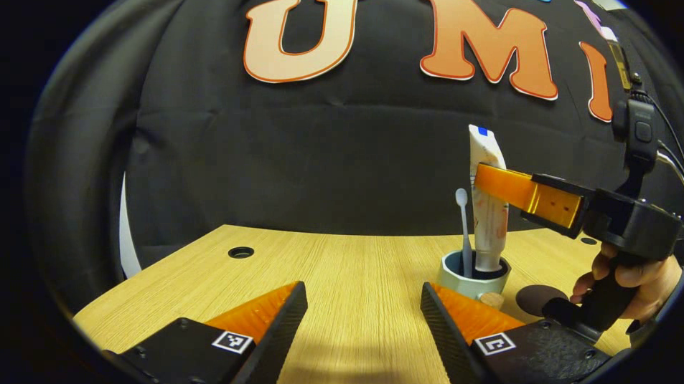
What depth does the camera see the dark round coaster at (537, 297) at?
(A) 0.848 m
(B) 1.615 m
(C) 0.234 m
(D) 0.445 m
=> C
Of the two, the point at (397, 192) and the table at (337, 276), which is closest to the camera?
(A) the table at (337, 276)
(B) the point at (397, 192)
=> A
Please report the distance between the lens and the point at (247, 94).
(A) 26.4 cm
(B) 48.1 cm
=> B
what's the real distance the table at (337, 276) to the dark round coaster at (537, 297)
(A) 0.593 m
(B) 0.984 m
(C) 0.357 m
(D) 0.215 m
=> C
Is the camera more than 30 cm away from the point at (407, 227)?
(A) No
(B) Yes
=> B
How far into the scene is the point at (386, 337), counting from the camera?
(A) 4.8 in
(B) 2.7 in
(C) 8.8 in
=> C
